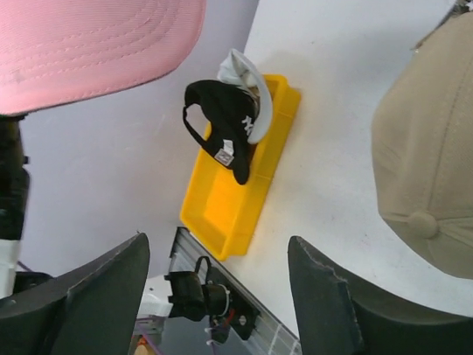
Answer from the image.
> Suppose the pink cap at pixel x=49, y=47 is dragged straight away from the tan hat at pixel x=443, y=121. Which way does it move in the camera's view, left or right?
left
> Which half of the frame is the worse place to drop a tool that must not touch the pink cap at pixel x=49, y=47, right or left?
left
